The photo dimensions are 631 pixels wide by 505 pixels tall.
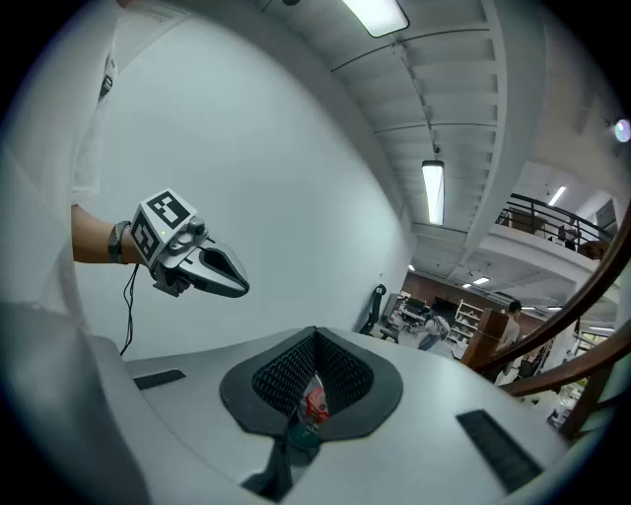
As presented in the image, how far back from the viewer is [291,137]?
0.719 meters

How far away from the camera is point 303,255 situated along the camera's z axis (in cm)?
101.3

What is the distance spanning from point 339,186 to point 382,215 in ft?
2.766

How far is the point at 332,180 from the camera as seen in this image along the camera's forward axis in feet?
3.314

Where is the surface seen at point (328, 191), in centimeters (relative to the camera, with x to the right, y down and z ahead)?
(8.1, -44.0, 101.6)

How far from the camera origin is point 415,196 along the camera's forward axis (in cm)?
193.2

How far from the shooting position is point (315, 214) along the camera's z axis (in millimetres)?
994

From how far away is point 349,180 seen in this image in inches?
44.63

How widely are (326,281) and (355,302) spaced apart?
73.0 cm

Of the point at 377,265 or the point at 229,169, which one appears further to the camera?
the point at 377,265

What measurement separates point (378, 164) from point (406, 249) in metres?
2.054

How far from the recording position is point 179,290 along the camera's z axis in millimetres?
190

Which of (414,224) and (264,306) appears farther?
(414,224)

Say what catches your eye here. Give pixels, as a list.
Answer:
- vacuum (316, 402)

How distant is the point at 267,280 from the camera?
0.873 metres

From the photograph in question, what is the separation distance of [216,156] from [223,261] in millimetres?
613

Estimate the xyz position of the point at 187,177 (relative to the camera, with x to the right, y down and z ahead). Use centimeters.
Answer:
(-54.7, -32.3, 46.9)

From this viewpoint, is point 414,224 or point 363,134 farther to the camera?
point 414,224
